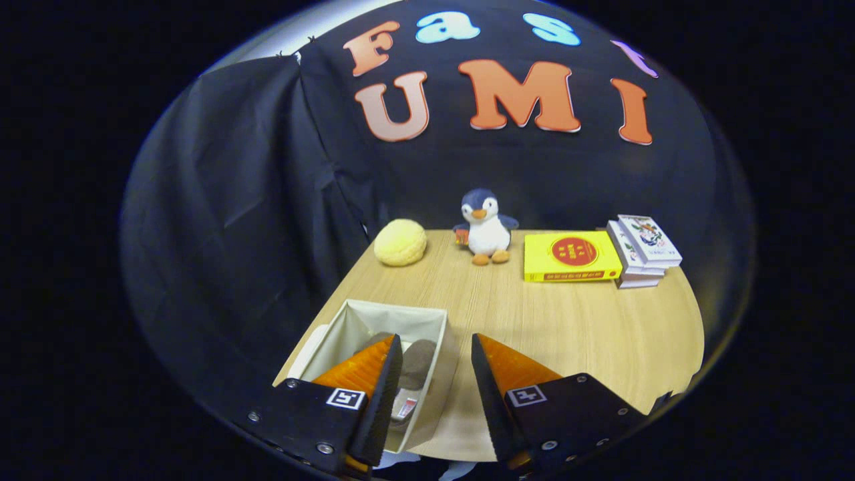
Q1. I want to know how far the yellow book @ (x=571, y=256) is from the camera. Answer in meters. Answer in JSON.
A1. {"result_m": 0.487}

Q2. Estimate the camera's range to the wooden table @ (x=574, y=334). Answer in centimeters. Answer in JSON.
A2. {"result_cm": 36.2}

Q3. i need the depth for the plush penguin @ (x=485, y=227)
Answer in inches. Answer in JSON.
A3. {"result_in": 22.6}

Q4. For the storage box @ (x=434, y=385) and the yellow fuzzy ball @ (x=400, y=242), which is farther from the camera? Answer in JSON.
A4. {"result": "yellow fuzzy ball"}

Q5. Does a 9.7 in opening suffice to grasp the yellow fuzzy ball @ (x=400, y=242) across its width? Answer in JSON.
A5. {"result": true}

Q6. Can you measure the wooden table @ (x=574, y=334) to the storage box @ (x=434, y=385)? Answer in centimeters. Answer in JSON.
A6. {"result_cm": 32.6}

